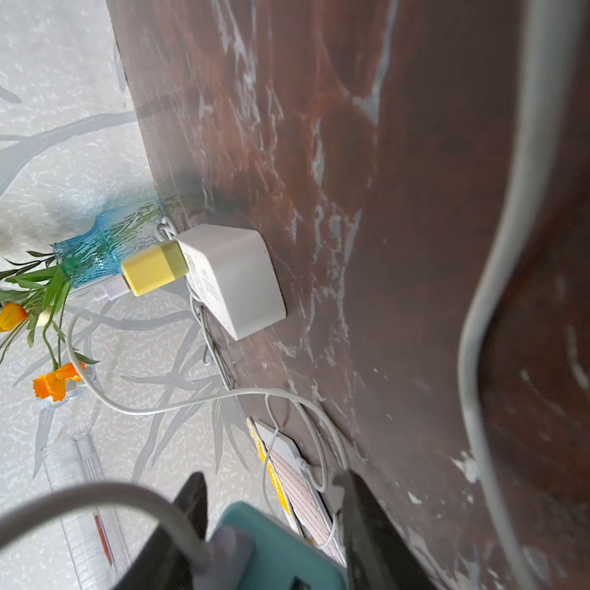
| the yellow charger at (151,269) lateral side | left |
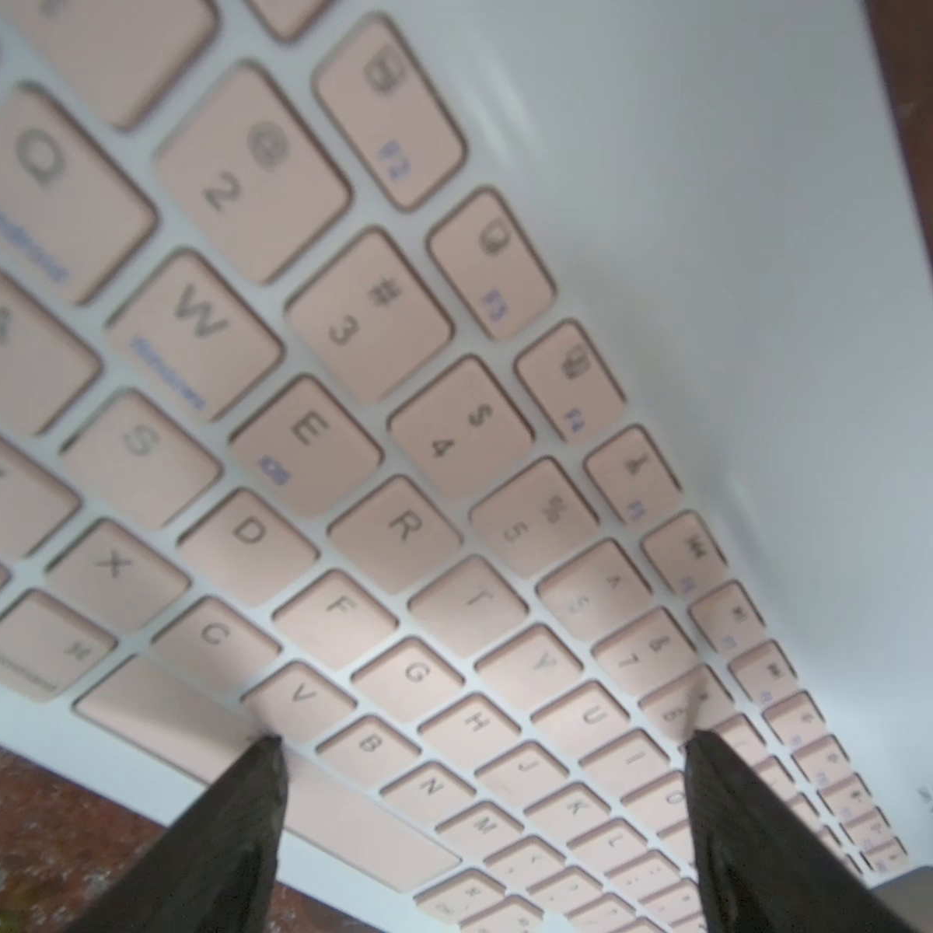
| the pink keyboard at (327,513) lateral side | left |
